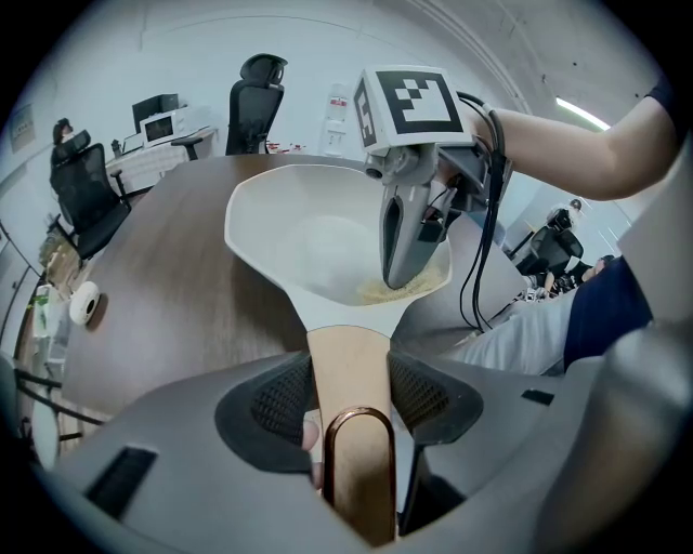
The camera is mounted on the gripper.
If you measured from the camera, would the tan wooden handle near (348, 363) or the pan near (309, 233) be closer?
The tan wooden handle
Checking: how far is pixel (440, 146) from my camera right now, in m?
Roughly 0.083 m
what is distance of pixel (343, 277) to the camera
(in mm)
Roughly 246 mm
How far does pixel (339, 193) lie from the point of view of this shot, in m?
Roughly 0.322 m
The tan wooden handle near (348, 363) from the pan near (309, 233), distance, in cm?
Roughly 24.6 cm
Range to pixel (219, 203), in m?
Roughly 0.295 m
